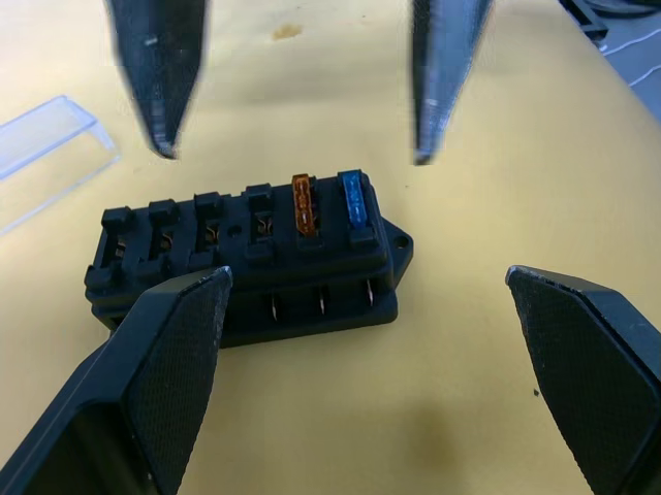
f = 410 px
Do you think the spot at (181, 455) or the orange-brown fuse @ (302, 202) is closer to the camera? Reply in plain English. The spot at (181, 455) is the nearer one.
Who is nearer to the camera, the spot at (614, 334) or the blue fuse @ (353, 201)? Reply in plain English. The spot at (614, 334) is nearer.
Please estimate how far the spot at (614, 334) lies from the orange-brown fuse @ (302, 202). Roughly is fine. Reply in plain English. They're about 3 inches apart.
Which is closer to where the photo was taken from, the spot at (292, 358) or the spot at (611, 473)? Reply in plain English. The spot at (611, 473).
